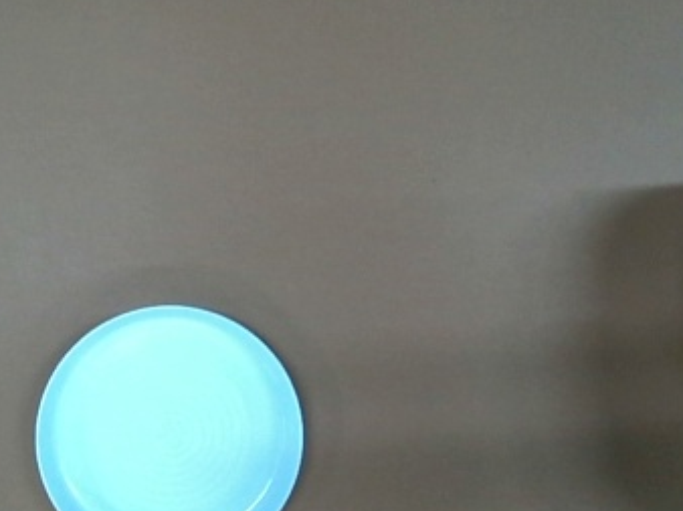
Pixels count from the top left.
Is the spot at column 516, row 23 in excess of 60in from the lens?

no

If I'm looking through this camera, how far away is the spot at column 374, row 176, in inches? Roughly is fine.

23in

Report the depth value at the spot at column 126, row 71. Answer in inches. Roughly is fine.

22in

How much distance separates the camera from the spot at column 192, row 47, in inches? Roughly is fine.

22in

